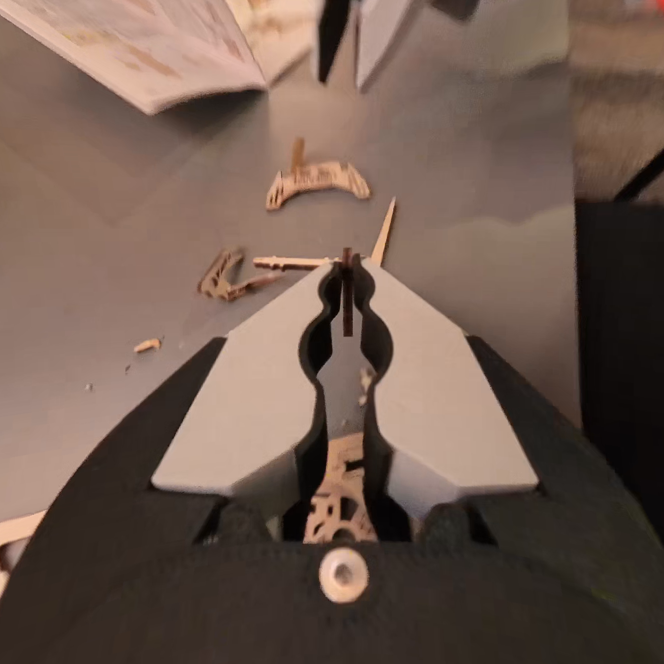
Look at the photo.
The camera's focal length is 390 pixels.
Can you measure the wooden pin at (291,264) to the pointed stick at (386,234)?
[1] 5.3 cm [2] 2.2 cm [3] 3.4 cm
1

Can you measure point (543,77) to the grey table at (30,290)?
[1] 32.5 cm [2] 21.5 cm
1

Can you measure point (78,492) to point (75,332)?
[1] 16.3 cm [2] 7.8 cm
1

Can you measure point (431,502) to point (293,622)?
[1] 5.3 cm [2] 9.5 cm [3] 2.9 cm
3

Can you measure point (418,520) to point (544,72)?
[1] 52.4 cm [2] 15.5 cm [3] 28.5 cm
3

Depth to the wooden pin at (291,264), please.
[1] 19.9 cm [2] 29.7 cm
1

